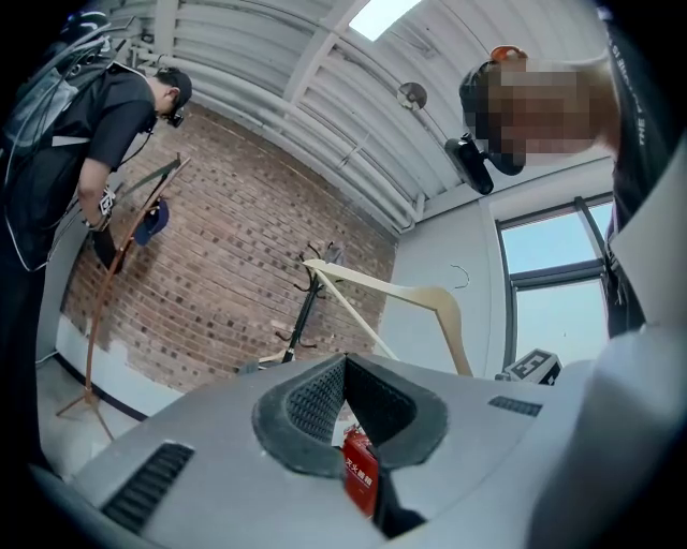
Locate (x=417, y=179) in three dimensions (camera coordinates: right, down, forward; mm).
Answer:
(815, -1079, 1587)

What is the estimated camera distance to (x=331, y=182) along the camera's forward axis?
1.58 m

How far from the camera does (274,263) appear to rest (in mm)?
1168

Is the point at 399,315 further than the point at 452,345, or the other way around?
the point at 399,315

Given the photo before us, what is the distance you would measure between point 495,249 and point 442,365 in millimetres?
1021

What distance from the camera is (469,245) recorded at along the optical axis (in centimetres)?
126.2

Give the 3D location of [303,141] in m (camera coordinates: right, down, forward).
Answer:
(-0.366, -1.184, 1.166)

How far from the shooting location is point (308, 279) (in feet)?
4.29

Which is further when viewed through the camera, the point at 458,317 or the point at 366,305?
the point at 366,305

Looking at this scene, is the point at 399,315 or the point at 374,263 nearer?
the point at 399,315

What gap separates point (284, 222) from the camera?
1.25m

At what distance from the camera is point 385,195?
1.54 meters

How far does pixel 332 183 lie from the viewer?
158.5 centimetres

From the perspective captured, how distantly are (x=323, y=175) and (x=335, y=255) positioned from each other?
3.669 feet

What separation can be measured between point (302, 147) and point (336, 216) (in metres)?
0.74

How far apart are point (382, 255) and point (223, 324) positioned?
5.451 feet

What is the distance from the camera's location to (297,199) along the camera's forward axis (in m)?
1.34

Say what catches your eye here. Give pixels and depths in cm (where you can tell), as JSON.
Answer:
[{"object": "hanger", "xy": [397, 295]}, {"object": "wooden stand", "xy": [100, 301]}, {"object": "rack", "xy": [306, 312], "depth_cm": 96.2}, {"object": "red fire extinguisher", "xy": [362, 477]}]
